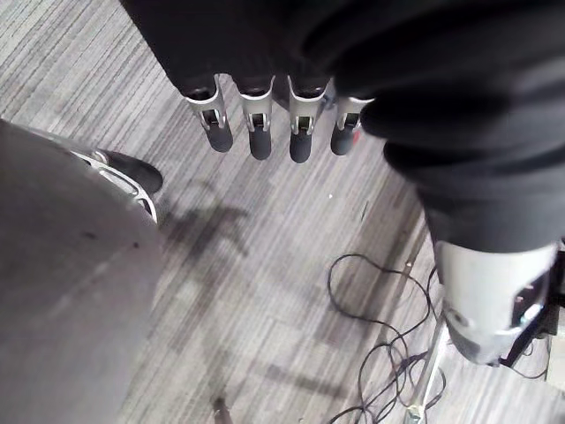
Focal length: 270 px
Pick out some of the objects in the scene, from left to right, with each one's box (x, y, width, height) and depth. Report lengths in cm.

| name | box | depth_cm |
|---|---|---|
| black cable | [327, 254, 110, 170] | 77.9 |
| metal bar | [404, 314, 45, 110] | 63.8 |

